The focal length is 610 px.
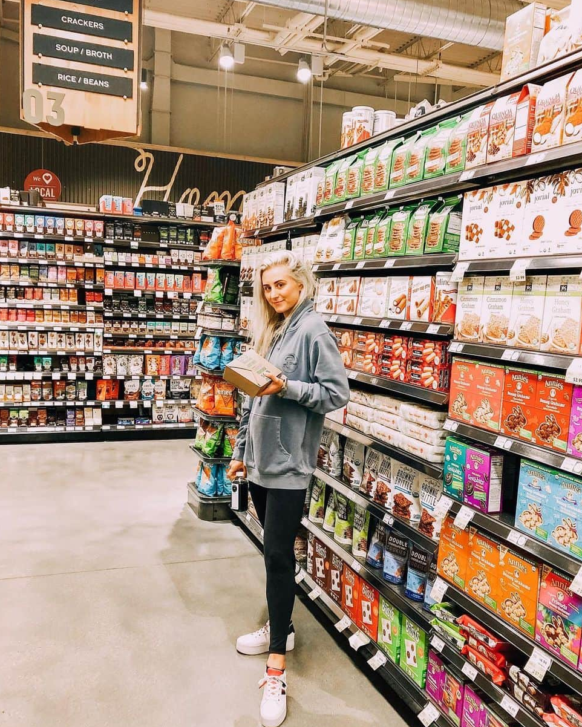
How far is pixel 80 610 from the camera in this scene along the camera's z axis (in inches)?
134

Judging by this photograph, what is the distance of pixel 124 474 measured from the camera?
6003 millimetres

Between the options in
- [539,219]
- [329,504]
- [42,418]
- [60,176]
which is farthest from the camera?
[60,176]

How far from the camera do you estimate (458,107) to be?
2.52 meters

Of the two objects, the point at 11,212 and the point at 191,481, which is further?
the point at 11,212

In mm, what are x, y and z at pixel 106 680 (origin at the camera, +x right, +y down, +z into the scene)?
(-840, 1442, 2778)

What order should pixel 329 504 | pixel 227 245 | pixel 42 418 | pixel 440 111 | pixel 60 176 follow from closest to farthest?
1. pixel 440 111
2. pixel 329 504
3. pixel 227 245
4. pixel 42 418
5. pixel 60 176

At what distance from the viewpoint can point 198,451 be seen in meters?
4.96

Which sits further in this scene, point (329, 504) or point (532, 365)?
point (329, 504)

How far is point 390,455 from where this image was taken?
2794 mm

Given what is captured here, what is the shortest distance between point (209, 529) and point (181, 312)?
12.1ft

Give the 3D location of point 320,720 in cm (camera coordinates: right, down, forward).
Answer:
(12, 149, 255)

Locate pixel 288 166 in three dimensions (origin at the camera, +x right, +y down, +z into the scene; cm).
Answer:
(-4, -362, 1107)

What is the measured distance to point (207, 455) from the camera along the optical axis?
4801 mm

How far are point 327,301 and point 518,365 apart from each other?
1523 millimetres

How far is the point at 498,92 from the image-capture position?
226 cm

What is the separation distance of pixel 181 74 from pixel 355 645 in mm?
10542

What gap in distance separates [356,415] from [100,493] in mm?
3140

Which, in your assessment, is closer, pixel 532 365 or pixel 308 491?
pixel 532 365

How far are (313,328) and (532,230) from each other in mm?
911

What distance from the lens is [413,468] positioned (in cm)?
273

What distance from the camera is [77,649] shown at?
9.88 feet

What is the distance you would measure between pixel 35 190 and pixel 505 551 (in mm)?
6822
